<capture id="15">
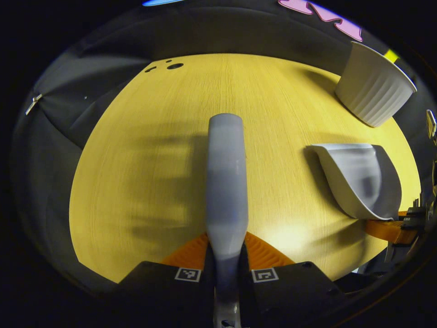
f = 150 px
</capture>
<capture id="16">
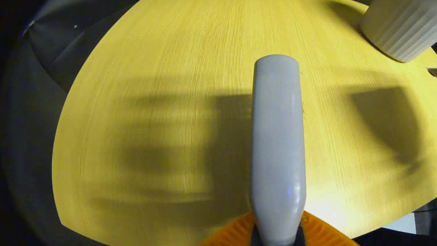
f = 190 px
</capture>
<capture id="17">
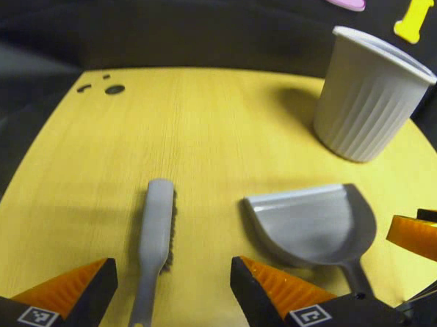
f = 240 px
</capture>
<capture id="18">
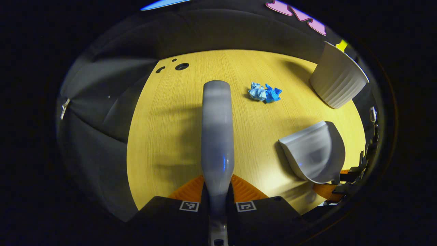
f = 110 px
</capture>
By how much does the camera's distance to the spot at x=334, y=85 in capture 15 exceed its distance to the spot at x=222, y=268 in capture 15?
around 19.7 centimetres

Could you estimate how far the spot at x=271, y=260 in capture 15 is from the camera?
around 7.7 centimetres

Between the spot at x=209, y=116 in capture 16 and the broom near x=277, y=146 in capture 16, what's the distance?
around 13.4 centimetres

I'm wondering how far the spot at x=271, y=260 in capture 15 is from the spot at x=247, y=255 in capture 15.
around 1.9 centimetres

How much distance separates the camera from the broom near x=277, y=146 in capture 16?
around 10.0 centimetres

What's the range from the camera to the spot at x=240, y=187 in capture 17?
around 35.1 centimetres

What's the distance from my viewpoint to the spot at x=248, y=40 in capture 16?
around 27.8 centimetres

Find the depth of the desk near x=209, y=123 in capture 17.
around 44.9 centimetres

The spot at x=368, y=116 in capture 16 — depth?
around 21.0 centimetres

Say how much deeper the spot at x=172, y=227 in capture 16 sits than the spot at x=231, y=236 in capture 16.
around 8.1 centimetres

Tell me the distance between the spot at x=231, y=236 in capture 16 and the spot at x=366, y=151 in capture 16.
around 21.4 centimetres

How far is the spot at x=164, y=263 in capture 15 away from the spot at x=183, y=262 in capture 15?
around 1.4 centimetres

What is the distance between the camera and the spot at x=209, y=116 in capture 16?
around 22.5 centimetres

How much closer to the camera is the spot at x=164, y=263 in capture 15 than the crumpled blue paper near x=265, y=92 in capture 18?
16.1 centimetres

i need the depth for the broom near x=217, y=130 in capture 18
around 11.0 centimetres

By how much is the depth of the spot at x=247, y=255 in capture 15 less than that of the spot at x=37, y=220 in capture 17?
16.7 centimetres

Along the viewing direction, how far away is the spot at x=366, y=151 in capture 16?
around 18.8 centimetres

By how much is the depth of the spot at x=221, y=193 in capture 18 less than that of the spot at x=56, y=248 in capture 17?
14.3 centimetres

